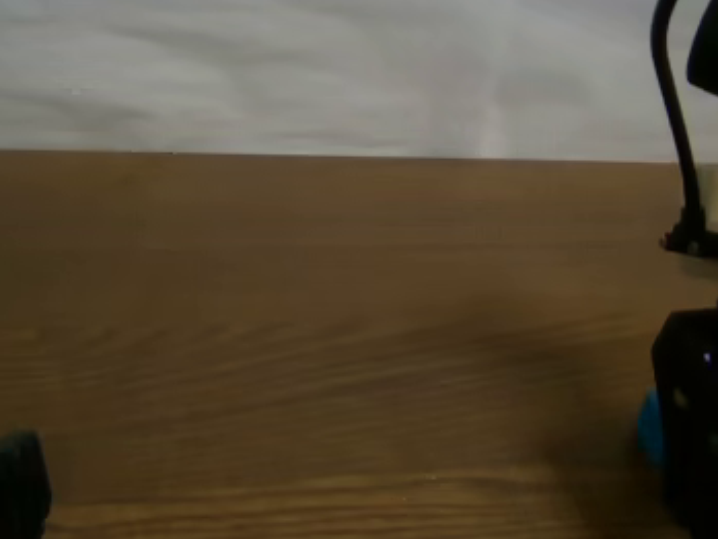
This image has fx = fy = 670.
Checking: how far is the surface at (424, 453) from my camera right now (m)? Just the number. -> 0.339
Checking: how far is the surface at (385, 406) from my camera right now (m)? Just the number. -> 0.365
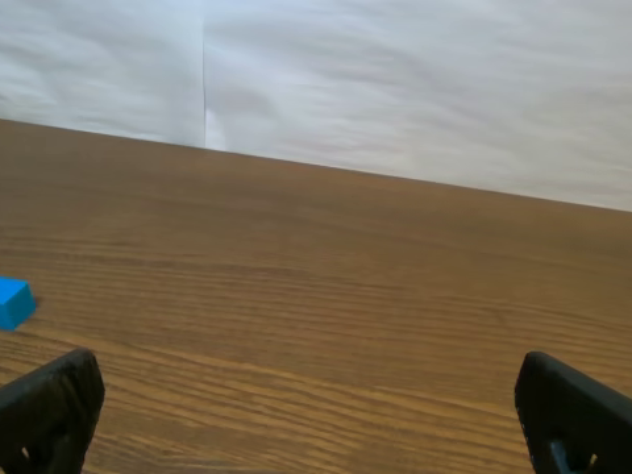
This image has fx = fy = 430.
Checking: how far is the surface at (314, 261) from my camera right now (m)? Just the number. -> 0.433
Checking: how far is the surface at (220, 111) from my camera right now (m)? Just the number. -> 0.615
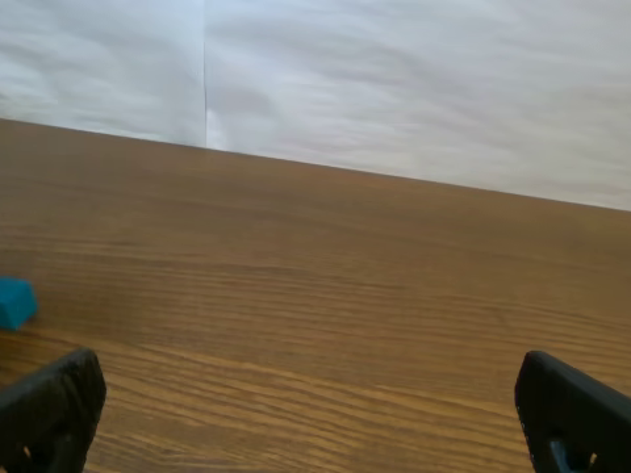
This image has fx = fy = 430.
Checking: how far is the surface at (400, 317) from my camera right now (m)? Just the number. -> 0.376
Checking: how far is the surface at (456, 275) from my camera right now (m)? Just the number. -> 0.439
